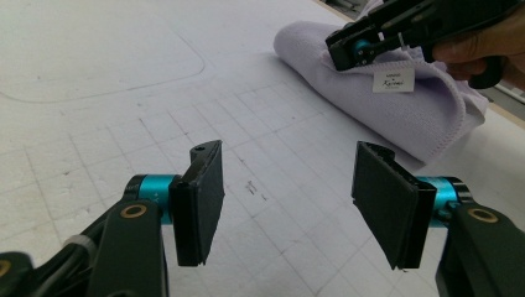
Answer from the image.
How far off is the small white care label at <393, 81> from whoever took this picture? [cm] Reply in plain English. The small white care label at <393, 81> sits 20.9 centimetres from the camera.
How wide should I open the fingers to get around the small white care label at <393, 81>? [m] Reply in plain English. The small white care label at <393, 81> has a width of 0.017 metres.
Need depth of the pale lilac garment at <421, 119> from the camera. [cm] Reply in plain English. In camera coordinates, the pale lilac garment at <421, 119> has a depth of 20.2 centimetres.
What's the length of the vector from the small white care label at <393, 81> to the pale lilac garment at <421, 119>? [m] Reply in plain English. Taking depth into account, the small white care label at <393, 81> and the pale lilac garment at <421, 119> are 0.036 metres apart.
